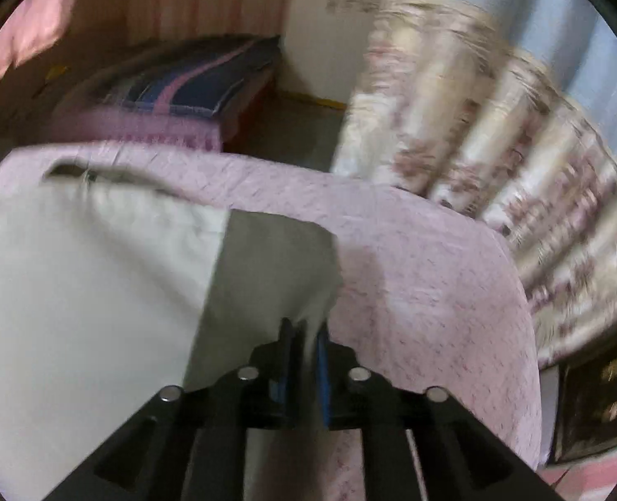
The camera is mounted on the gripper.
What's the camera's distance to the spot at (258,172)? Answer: 25.6 cm.
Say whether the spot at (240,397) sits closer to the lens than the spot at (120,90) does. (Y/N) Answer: Y.
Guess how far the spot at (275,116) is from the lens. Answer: 183.4 cm.
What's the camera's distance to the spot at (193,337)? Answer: 11.1 cm.
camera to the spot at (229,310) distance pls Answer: 12.0 cm.
